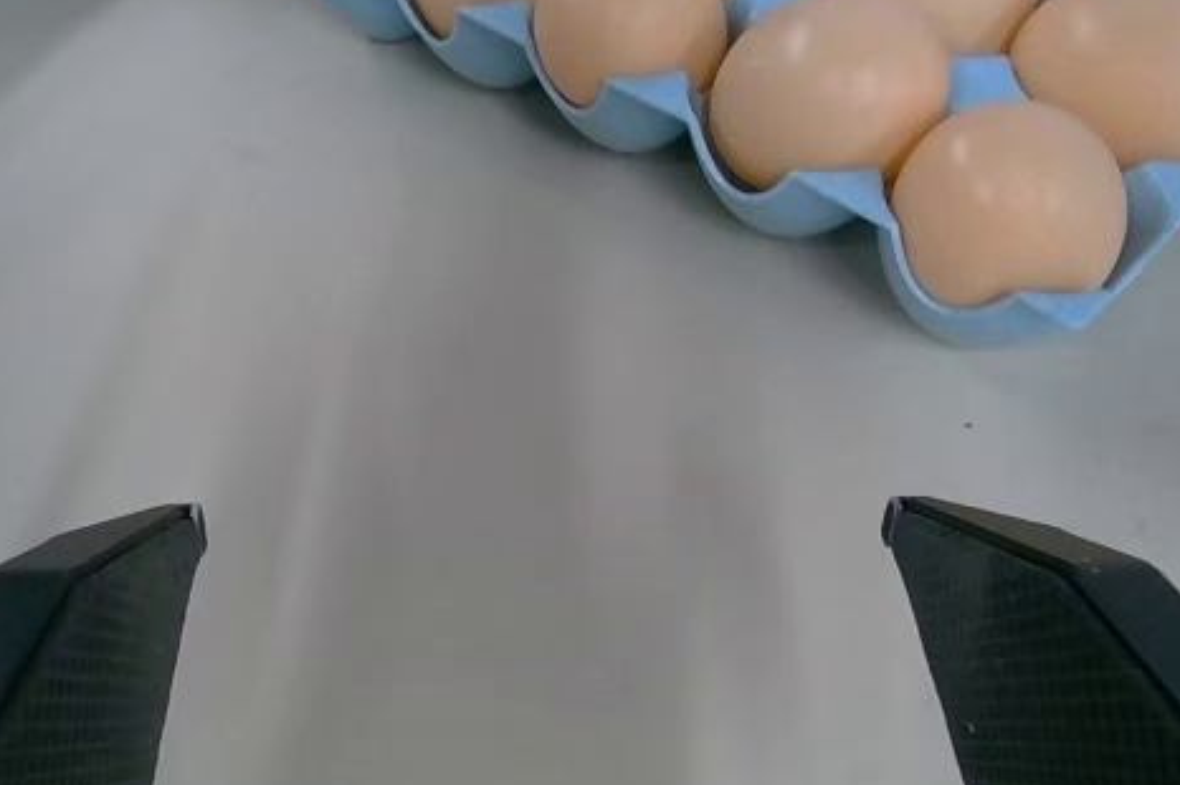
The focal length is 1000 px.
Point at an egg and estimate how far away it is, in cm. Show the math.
Position in the image: (1011, 191)
Edges: (995, 104), (1022, 289)
Span in pixels = sqrt((1022 - 995)^2 + (289 - 104)^2) = 187 px
True span ≈ 3.5 cm
Depth = focal length * true span / span in pixels = 1000 * 3.5 / 187 = 18.7 cm
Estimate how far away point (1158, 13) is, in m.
0.193
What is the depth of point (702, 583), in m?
0.173
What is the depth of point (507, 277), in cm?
22.5
